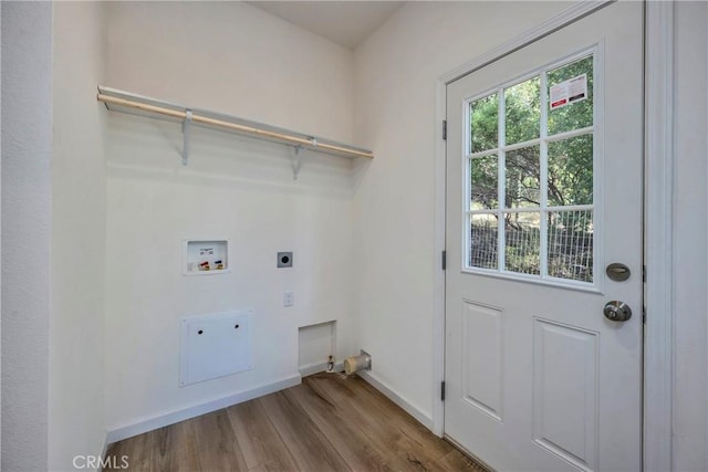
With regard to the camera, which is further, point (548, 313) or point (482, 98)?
point (482, 98)

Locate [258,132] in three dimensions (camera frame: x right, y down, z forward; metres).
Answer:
(-0.58, -0.64, 1.70)

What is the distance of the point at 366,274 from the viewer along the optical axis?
7.38ft

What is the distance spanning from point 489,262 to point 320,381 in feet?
5.15

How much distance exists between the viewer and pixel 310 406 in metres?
1.88

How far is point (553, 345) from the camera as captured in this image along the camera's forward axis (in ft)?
3.90

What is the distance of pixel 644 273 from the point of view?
0.96m

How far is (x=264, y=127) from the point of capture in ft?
5.71

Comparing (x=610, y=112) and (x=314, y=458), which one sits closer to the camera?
(x=610, y=112)

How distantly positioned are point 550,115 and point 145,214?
2111 millimetres

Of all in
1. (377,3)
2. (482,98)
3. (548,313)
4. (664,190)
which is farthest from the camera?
(377,3)

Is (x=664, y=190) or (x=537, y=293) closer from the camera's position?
(x=664, y=190)

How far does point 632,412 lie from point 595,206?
748mm

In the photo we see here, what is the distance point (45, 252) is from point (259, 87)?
1684 millimetres

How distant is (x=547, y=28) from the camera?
3.85 feet

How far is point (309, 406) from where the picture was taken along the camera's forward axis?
188 centimetres

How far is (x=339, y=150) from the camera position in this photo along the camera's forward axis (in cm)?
204

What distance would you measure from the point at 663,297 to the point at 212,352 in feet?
7.16

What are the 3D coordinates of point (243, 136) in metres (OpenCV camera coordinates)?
(-0.74, -0.67, 1.88)

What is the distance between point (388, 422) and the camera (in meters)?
1.74

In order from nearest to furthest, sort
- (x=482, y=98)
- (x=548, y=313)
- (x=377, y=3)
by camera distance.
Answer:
(x=548, y=313) < (x=482, y=98) < (x=377, y=3)

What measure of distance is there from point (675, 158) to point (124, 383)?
104 inches

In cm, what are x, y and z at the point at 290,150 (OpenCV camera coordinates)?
(-47, -63, 206)
